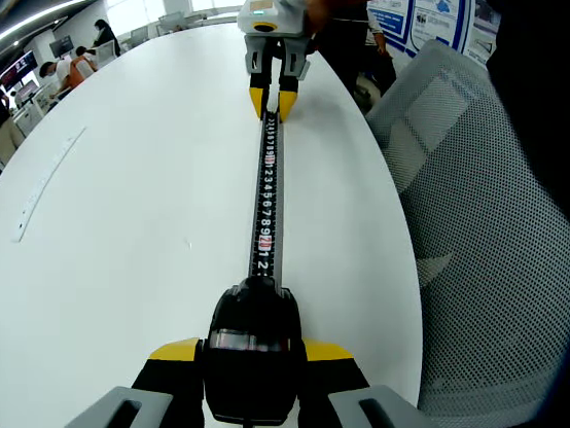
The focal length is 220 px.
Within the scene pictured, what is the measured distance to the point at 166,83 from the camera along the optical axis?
401mm

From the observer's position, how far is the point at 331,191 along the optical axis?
232mm

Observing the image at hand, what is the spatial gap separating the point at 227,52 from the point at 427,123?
598 mm

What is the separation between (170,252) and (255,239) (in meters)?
0.083

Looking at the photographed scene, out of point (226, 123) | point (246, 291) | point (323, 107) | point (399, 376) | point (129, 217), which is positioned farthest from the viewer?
point (323, 107)

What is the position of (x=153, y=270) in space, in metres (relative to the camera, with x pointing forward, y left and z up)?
(0.173, 0.122, -0.051)

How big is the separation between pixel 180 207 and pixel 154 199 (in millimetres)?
39

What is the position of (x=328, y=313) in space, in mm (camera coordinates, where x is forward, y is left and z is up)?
(165, -38, -81)

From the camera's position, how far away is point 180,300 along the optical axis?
161 millimetres

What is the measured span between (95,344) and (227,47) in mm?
833

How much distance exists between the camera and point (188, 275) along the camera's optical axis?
0.174 m

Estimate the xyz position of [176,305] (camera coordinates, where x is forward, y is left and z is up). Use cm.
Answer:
(15.8, 9.2, -7.7)

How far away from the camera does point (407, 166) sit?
0.855 ft

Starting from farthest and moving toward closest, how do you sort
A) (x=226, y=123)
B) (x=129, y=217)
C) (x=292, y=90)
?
(x=226, y=123) → (x=292, y=90) → (x=129, y=217)

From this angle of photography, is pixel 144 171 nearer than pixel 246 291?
No

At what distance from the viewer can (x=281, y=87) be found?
26.3 centimetres

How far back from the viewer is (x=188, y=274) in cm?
17.4

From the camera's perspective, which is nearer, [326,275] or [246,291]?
[246,291]

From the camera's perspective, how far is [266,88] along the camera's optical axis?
27.1 centimetres

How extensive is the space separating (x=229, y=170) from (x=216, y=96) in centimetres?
20.5

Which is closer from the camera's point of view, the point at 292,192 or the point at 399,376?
the point at 399,376

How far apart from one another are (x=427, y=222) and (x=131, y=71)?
948 mm

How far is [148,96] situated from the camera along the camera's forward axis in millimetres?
369
